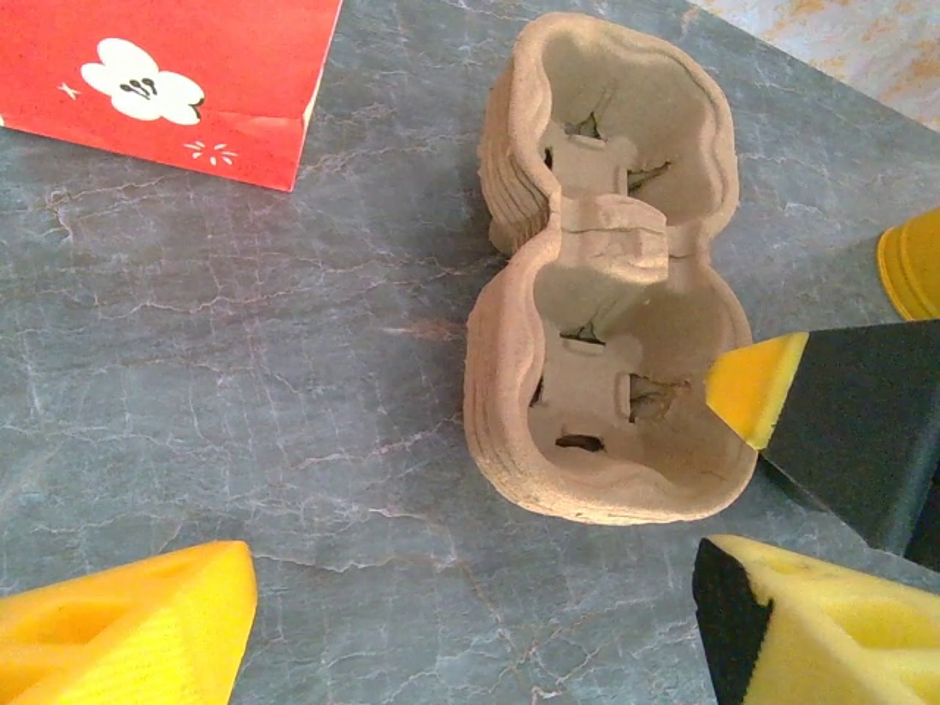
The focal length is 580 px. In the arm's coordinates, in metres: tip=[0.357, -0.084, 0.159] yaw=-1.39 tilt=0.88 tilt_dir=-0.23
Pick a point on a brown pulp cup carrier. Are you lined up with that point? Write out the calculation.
Brown pulp cup carrier: at (602, 326)
Spot straight below the gripper: (310, 560)
Offset right in the picture ≈ 0.108 m
Offset up in the picture ≈ 0.094 m
Picture right, in the arm's axes = (cos(yaw), sin(yaw)) = (cos(-1.39), sin(-1.39)) = (0.180, -0.984)
Picture up, in the arm's axes = (-sin(yaw), cos(yaw)) = (0.984, 0.180)
Move = offset right × picture right + offset up × picture up = 0.108 × (0.180, -0.984) + 0.094 × (0.984, 0.180) = (0.112, -0.089) m
Target = tip + move = (0.357, -0.084) + (0.112, -0.089) = (0.469, -0.173) m
Distance to move = √(0.112² + (-0.089)²) = 0.143 m
Lined up (within 0.02 m)? 0.143 ≥ 0.02, so no
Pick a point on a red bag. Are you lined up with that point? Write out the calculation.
Red bag: at (203, 87)
Spot straight below the gripper: (310, 560)
Offset right in the picture ≈ -0.059 m
Offset up in the picture ≈ 0.149 m
Picture right, in the arm's axes = (cos(yaw), sin(yaw)) = (cos(-1.39), sin(-1.39)) = (0.180, -0.984)
Picture up, in the arm's axes = (-sin(yaw), cos(yaw)) = (0.984, 0.180)
Move = offset right × picture right + offset up × picture up = -0.059 × (0.180, -0.984) + 0.149 × (0.984, 0.180) = (0.136, 0.085) m
Target = tip + move = (0.357, -0.084) + (0.136, 0.085) = (0.493, 0.001) m
Distance to move = √(0.136² + 0.085²) = 0.160 m
Lined up (within 0.02 m)? 0.160 ≥ 0.02, so no
